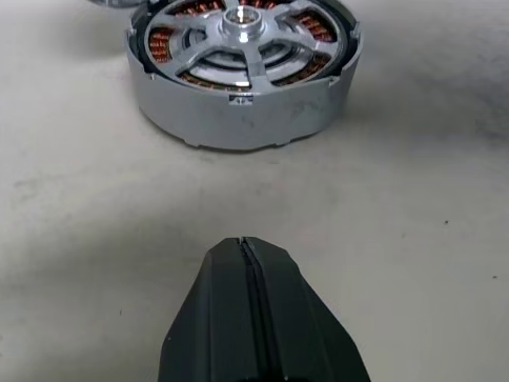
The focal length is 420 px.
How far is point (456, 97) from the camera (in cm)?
18.2
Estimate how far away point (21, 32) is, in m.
0.23
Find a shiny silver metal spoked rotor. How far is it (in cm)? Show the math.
Pixel: (242, 31)
Endpoints: (148, 24), (343, 52)
Size in pixels = sqrt((343 - 148)^2 + (52 - 24)^2) = 197 px
True size ≈ 8.1 cm
Depth = focal length * true size / size in pixels = 420 * 8.1 / 197 = 17.3 cm
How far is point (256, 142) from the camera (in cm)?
15.7
